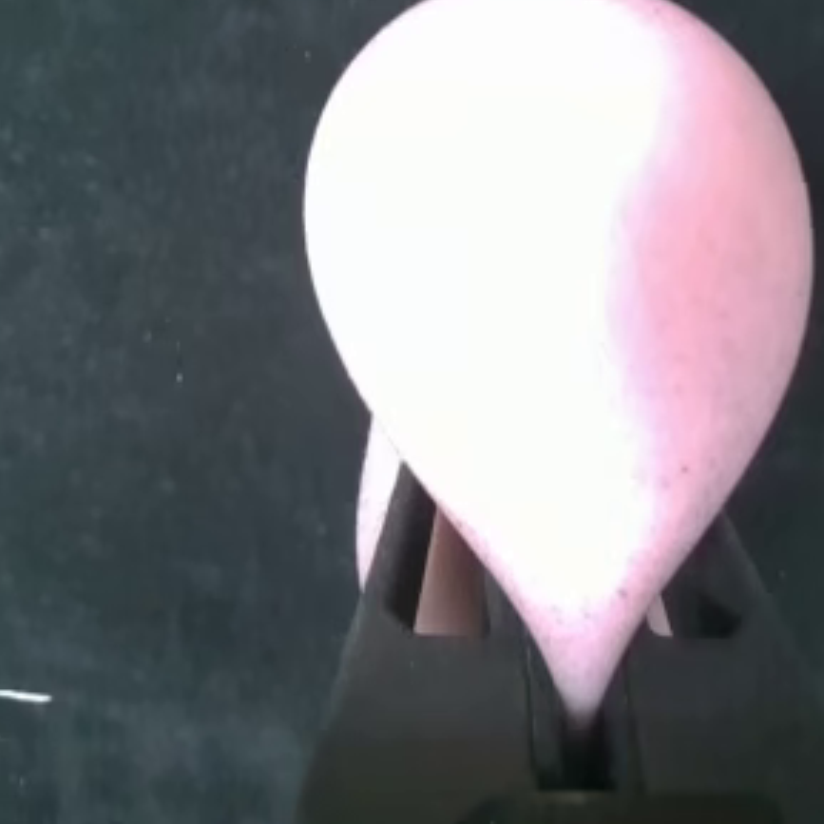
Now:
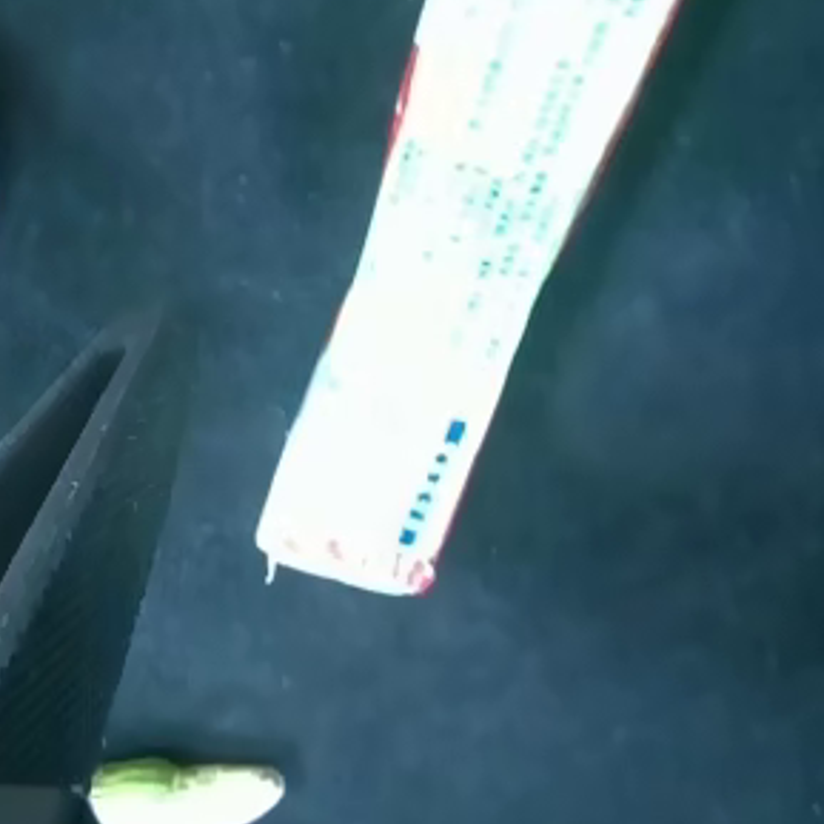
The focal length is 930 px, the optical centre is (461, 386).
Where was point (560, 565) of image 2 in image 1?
[73, 58]
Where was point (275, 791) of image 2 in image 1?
out of view
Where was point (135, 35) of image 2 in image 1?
out of view
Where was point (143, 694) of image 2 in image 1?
out of view
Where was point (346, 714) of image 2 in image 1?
out of view
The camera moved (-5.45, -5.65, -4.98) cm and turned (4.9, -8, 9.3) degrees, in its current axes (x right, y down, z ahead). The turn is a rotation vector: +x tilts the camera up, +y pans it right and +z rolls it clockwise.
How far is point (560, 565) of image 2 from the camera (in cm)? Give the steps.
Match in image 1: (73, 58)
Lens distortion: small
With the camera's turn undone = (73, 58) rotated by (-4.9, 8, -9.3) degrees = (187, 210)
Disparity in x = 187 - 560 = -373 px
Pixels from centre = 187 - 461 = -274 px
Depth = (focal length × move right - pixels from centre × move ahead) / disparity = (930 × (-5.45) - (-274) × (-4.98)) / (-373) = (-5068.5 - 1364.52) / (-373) = -6433.02 / (-373) = 17.2 cm
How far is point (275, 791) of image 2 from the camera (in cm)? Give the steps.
Match in image 1: out of view, so can't triangulate
Depth by eye ≈ 19.8 cm
